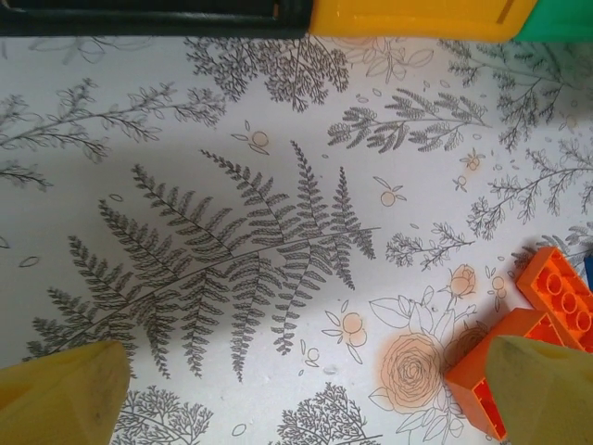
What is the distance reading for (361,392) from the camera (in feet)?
0.58

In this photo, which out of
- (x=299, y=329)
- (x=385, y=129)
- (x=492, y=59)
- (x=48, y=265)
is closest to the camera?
(x=48, y=265)

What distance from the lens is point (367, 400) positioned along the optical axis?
0.581ft

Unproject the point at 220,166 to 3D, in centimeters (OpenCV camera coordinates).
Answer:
(-3.6, -2.6, 16.4)

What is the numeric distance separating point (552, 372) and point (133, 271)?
0.465 ft

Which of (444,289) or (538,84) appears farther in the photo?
(538,84)

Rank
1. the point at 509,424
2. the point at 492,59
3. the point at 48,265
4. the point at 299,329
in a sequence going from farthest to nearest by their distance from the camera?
the point at 492,59
the point at 299,329
the point at 48,265
the point at 509,424

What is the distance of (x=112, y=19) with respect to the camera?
0.412ft

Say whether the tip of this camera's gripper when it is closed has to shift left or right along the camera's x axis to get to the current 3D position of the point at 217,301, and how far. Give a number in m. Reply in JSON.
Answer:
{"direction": "left", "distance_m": 0.038}

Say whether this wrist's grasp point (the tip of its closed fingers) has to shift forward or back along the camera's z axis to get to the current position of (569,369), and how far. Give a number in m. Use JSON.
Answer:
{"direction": "back", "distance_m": 0.023}

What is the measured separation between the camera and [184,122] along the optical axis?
16.0cm

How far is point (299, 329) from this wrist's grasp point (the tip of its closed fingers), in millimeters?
77

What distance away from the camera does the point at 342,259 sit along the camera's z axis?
18.0cm

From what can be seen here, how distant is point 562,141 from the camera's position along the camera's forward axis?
24.1 cm

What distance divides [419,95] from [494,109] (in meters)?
0.06

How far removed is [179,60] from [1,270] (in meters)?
0.11

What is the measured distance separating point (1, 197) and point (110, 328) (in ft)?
0.21

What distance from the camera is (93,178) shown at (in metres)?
0.15

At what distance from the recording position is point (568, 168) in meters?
0.24

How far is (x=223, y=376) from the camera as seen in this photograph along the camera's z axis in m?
0.16

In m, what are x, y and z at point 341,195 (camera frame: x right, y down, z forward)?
(0.021, -0.014, 0.183)

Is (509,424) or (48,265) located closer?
(509,424)

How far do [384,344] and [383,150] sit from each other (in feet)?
0.33

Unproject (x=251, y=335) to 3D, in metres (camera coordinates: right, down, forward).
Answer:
(-0.022, 0.050, 0.162)

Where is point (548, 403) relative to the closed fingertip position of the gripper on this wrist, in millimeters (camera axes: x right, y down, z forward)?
(48, 2, -22)

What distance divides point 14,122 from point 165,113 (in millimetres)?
56
